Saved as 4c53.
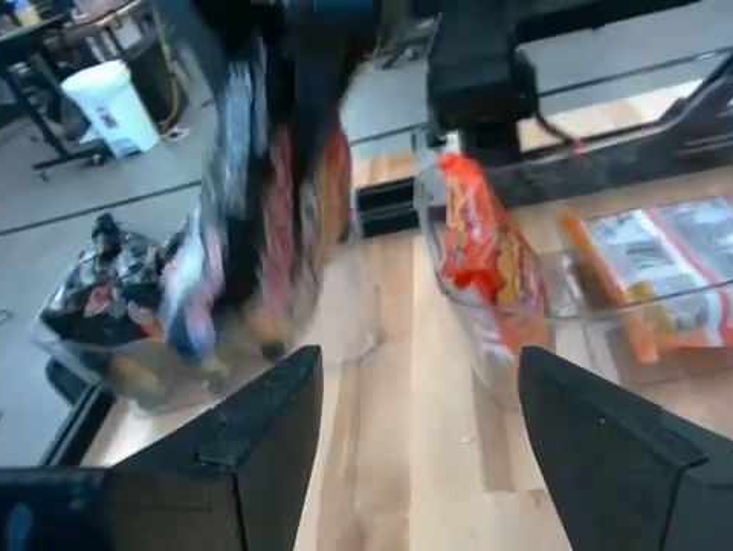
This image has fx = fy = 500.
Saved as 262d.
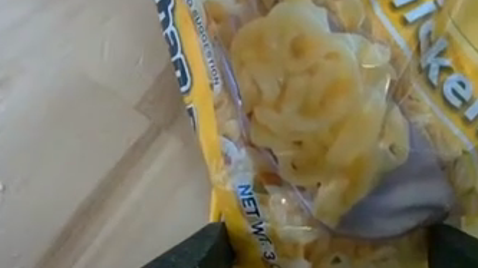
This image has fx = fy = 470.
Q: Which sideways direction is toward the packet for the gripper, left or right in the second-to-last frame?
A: right
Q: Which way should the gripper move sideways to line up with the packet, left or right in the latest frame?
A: right
